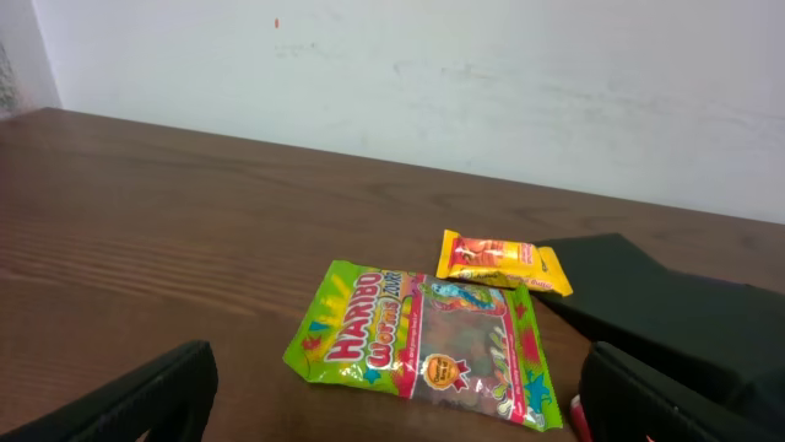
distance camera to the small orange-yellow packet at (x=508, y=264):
37.8 cm
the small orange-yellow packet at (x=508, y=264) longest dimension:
12.1 cm
